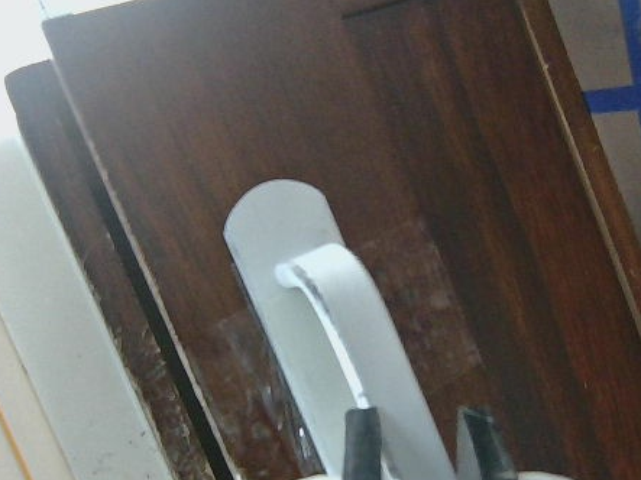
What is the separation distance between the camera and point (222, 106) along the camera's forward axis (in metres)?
0.223

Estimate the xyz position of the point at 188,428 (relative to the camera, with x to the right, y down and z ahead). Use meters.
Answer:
(-0.043, 0.062, 0.224)

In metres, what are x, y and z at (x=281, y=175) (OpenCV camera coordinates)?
(-0.013, -0.021, 0.226)

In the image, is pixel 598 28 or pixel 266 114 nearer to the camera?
pixel 266 114

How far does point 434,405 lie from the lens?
0.233 m

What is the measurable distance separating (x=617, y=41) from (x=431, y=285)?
11.7 centimetres

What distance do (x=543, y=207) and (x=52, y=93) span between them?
18.3 centimetres

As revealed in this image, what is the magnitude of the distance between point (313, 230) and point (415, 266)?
0.047 metres

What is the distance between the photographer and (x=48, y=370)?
224 mm

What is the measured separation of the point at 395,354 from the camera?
175mm

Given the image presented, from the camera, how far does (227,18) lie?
226 millimetres

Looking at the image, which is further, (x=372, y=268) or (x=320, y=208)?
(x=372, y=268)

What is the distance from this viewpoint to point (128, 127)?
215 millimetres

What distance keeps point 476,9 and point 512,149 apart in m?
0.057

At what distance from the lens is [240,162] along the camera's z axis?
0.223m

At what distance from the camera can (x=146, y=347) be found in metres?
0.224

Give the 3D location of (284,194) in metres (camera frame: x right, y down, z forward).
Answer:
(-0.011, -0.014, 0.210)

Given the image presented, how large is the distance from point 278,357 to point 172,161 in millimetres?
70

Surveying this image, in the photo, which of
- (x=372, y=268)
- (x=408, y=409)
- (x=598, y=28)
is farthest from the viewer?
(x=598, y=28)

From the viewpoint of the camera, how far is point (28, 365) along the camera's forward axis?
22.3cm

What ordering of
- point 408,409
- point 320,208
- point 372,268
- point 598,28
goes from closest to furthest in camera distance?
point 408,409
point 320,208
point 372,268
point 598,28

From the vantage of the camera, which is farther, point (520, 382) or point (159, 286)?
point (520, 382)

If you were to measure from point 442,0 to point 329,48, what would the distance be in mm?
60
